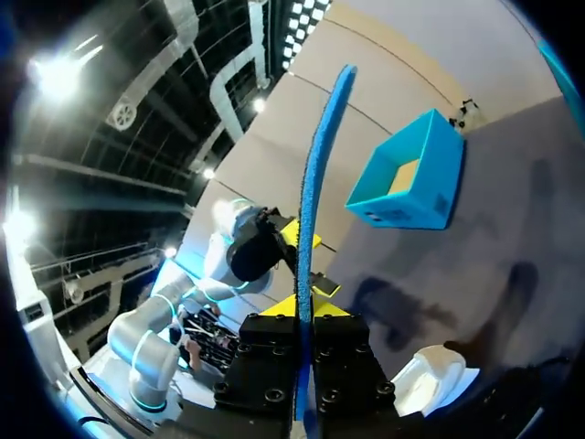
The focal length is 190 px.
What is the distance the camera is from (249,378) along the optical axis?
50 millimetres

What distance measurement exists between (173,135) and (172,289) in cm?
523.9

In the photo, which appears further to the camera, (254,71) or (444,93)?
(254,71)

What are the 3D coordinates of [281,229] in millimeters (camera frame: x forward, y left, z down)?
(243, 31, 5)

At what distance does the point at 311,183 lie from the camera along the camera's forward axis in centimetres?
8.8

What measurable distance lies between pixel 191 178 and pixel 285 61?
4797 mm

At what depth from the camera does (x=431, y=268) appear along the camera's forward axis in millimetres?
345

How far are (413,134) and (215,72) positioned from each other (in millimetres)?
5161

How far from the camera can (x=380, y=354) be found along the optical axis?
1.077ft

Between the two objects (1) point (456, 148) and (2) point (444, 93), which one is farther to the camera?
(2) point (444, 93)

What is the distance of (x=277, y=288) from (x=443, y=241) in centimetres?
183.2

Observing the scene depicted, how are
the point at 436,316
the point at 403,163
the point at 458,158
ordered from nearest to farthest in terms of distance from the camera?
1. the point at 436,316
2. the point at 458,158
3. the point at 403,163

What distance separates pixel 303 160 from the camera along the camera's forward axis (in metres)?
1.903

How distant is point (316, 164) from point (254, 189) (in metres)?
1.841

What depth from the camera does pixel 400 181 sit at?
668 mm

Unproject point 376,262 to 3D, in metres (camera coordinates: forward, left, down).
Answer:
(0.567, -0.222, 0.119)

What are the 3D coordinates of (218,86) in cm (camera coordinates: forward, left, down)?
(366.5, 224.7, -359.7)

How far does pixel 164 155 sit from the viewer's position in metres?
3.928

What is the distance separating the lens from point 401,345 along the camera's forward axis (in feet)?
0.975

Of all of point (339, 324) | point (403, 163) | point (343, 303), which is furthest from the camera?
point (403, 163)

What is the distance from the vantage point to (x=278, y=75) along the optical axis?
460.2 centimetres

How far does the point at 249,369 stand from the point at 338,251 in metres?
0.867

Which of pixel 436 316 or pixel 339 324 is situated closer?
pixel 339 324
